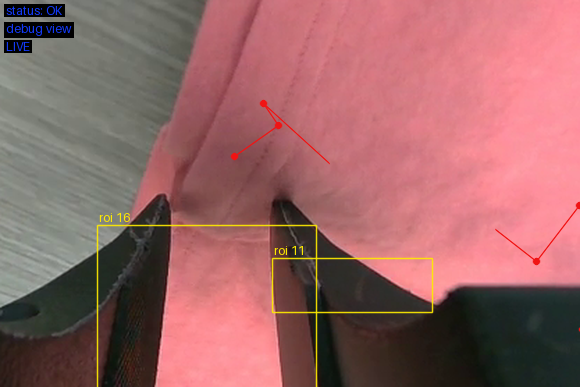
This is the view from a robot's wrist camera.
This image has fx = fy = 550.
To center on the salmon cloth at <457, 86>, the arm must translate right.
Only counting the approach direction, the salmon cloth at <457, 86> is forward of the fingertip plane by 1.3 inches.
